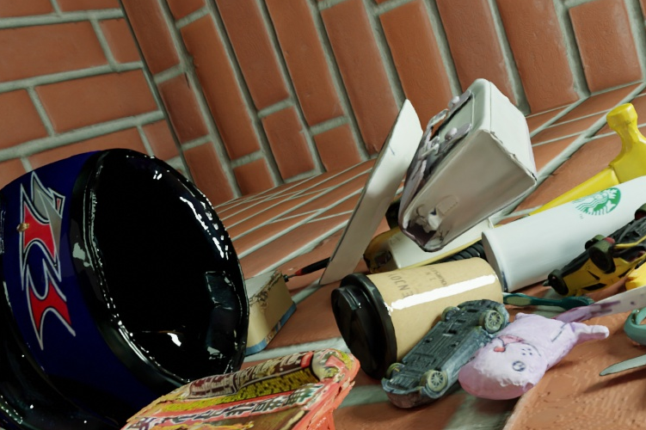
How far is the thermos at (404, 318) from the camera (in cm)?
68.1
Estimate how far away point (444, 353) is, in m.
0.600
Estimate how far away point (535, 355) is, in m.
0.542
